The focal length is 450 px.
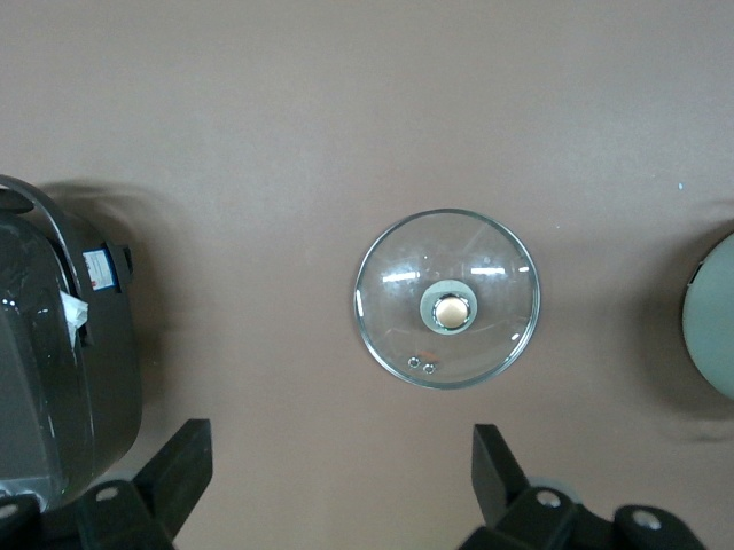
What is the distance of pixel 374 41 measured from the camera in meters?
0.542

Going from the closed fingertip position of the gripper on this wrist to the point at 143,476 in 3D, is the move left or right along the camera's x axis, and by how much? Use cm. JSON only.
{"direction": "left", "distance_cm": 4.9}

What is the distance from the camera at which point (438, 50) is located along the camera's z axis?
21.26 inches

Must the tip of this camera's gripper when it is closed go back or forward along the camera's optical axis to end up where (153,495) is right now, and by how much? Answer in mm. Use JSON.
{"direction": "back", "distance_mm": 51}

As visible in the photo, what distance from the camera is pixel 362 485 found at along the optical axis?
63.0cm

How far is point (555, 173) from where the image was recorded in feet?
1.817

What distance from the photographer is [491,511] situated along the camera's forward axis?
0.422 ft

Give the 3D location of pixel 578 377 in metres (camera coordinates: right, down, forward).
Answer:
(0.278, 0.131, 0.591)

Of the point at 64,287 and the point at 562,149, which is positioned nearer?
the point at 64,287

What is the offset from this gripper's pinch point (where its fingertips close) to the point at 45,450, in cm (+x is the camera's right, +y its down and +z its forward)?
(-31.5, 10.9, 27.7)

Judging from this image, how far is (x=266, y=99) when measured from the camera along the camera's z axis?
0.559 metres

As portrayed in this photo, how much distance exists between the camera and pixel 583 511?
0.106 metres

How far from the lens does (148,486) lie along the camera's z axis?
0.114 metres

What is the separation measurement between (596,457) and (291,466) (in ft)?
1.393

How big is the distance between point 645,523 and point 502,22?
0.577 m

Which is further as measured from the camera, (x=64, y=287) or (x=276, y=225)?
(x=276, y=225)

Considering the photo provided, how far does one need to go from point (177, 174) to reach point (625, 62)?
0.576 metres

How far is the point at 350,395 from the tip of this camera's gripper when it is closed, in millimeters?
458

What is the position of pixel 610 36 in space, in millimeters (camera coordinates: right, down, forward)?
(287, -292, 527)

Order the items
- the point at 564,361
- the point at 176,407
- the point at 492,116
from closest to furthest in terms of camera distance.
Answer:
the point at 492,116 < the point at 564,361 < the point at 176,407

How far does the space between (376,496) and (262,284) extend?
1.122ft

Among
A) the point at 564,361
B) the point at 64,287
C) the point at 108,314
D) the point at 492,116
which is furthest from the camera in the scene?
the point at 564,361

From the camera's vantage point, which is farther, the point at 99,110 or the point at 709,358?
the point at 99,110

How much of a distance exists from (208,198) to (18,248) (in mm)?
211

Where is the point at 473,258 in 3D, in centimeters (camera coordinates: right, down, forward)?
(13.2, -2.8, 57.4)

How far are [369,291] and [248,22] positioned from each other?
0.370 m

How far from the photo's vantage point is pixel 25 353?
1.388 ft
